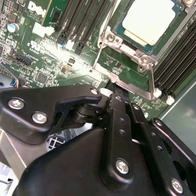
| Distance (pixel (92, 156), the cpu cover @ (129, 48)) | 13.9 centimetres |
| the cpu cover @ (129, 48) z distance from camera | 17.7 centimetres |
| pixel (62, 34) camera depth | 16.6 centimetres |
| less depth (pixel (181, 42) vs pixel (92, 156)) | pixel (92, 156) |
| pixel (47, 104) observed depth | 8.1 centimetres |
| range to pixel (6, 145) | 6.8 centimetres |
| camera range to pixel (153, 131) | 9.7 centimetres |
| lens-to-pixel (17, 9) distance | 16.9 centimetres |
